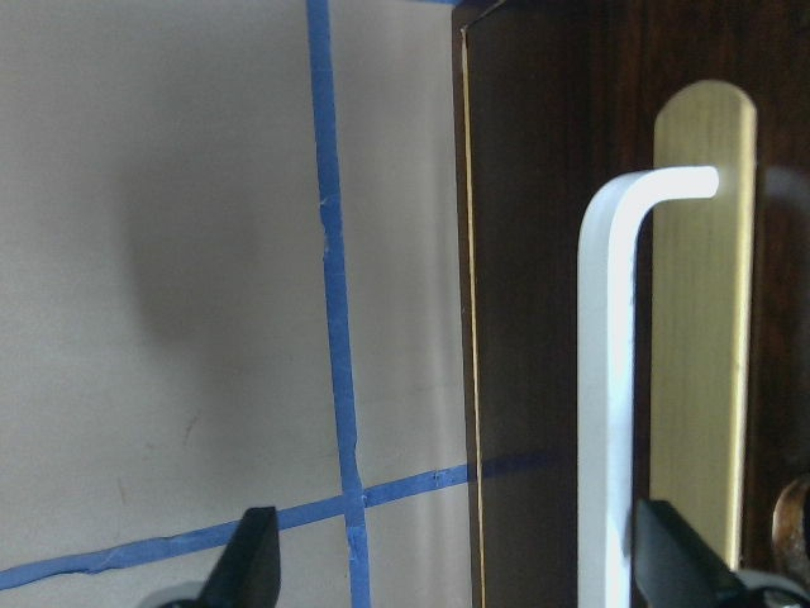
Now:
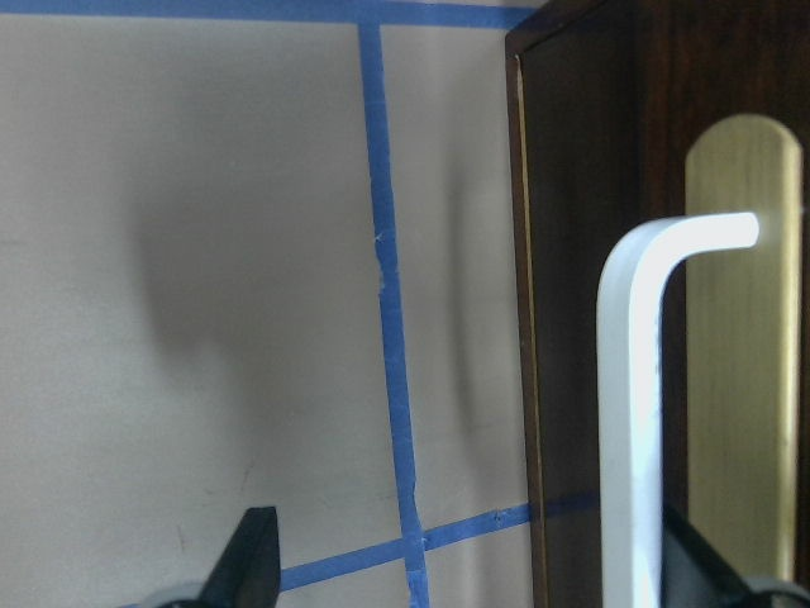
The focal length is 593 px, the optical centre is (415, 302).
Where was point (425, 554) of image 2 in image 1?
[365, 510]
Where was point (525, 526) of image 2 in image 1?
[463, 486]
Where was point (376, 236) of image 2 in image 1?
[321, 201]
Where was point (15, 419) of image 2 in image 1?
out of view
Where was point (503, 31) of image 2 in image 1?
[449, 5]
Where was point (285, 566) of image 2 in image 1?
[226, 520]
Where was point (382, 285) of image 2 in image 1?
[326, 249]
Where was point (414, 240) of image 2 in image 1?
[358, 206]
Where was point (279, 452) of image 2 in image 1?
[221, 409]
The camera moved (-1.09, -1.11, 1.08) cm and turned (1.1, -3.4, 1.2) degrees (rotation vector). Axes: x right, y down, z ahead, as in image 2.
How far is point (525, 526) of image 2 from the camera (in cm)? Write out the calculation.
In image 1: (463, 486)
Lens distortion: small
Corrected for the turn = (463, 486) rotated by (-1.1, 3.4, -1.2) degrees = (503, 498)
Shift in y = 498 - 526 = -28 px
Pixels from centre = 498 - 302 = 196 px
Depth = (focal length * move down - pixels from centre * move ahead) / shift = (593 * (-1.11) - 196 * 1.08) / (-28) = (-658.23 - 211.68) / (-28) = -869.91 / (-28) = 31.1 cm
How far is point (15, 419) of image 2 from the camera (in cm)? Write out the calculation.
In image 1: out of view, so can't triangulate
Estimated depth ~ 23.0 cm
